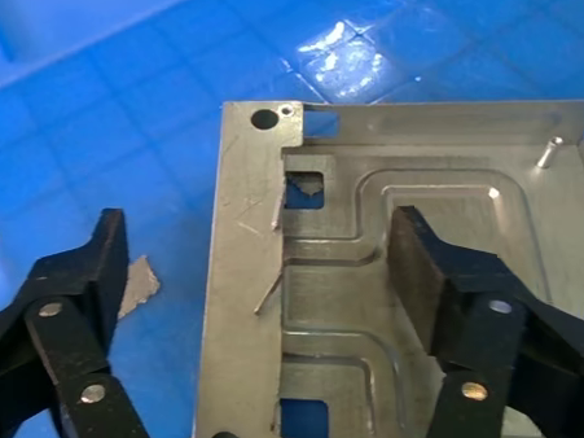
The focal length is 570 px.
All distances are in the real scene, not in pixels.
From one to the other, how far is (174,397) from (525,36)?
0.810 ft

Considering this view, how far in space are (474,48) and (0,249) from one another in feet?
0.832

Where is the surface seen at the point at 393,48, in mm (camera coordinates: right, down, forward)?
(52, -90, 302)

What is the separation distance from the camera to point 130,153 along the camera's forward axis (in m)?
0.270

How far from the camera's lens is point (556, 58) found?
293 millimetres

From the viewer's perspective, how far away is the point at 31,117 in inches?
11.32

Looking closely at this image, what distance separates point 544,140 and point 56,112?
0.235m

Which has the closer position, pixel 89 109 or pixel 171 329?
pixel 171 329

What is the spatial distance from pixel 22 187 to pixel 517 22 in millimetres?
268

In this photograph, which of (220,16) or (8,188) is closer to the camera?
(8,188)

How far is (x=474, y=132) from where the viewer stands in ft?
0.781

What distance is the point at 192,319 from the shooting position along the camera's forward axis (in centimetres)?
22.3

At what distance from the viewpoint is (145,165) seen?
0.266 metres

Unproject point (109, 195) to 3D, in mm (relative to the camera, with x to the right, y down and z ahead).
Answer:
(-86, -11, 257)

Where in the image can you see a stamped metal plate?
[393,301]

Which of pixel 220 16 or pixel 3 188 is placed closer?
pixel 3 188

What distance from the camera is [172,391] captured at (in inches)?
8.23

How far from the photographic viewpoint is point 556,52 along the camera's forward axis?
11.63 inches
